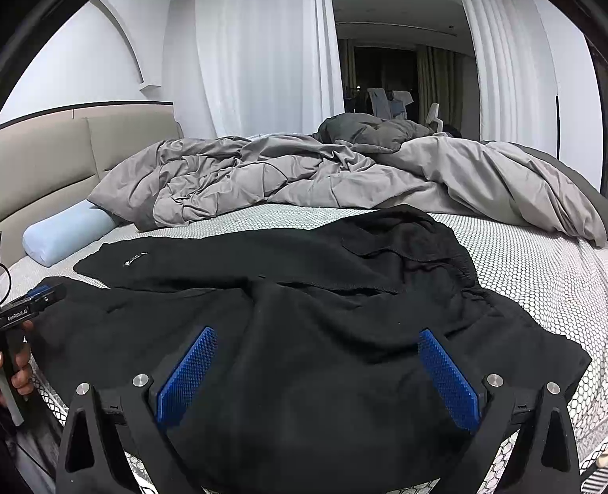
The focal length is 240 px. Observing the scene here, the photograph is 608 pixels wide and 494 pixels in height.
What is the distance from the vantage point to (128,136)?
138.0 centimetres

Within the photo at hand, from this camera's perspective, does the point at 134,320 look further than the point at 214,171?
No

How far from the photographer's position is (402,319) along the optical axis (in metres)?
0.19

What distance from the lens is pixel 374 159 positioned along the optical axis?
0.74 metres

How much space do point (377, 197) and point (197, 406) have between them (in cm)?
64.5

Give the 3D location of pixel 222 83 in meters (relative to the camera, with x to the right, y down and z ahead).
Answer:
(-0.776, -1.539, 1.792)

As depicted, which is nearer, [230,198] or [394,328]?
[394,328]

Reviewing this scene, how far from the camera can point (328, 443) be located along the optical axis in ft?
0.35

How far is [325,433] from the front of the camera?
0.12 meters

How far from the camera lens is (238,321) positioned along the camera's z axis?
22.3 cm

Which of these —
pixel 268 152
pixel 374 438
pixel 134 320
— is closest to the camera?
pixel 374 438

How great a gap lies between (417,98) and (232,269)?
14.732 ft

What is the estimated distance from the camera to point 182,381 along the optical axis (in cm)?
7.4

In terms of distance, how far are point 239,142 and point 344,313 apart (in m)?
1.00

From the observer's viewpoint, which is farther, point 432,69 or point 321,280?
point 432,69

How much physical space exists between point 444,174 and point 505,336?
0.57m

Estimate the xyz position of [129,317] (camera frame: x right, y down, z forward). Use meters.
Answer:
(-0.215, 0.083, 0.229)

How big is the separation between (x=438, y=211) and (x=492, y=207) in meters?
0.16

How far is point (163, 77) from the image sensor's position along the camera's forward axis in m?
1.72

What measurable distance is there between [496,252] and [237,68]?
240.4 cm

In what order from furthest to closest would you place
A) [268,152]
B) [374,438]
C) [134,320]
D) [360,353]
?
[268,152] → [134,320] → [360,353] → [374,438]

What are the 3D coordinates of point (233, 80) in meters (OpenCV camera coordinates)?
(-0.676, -1.563, 1.801)

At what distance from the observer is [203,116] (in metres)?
1.97
